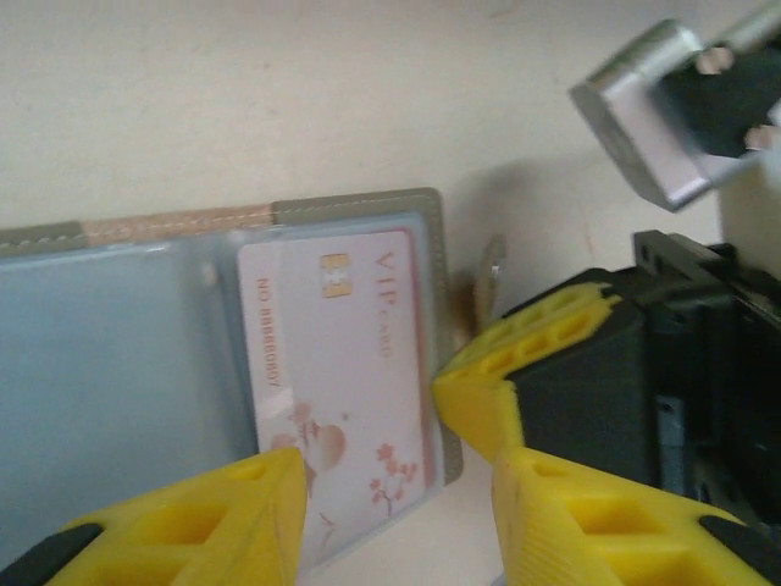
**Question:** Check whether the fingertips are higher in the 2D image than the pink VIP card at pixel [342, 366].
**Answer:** no

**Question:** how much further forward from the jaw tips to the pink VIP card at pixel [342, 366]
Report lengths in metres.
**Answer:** 0.043 m

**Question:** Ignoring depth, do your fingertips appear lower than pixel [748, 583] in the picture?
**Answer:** no

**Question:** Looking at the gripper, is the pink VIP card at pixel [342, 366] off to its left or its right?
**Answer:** left

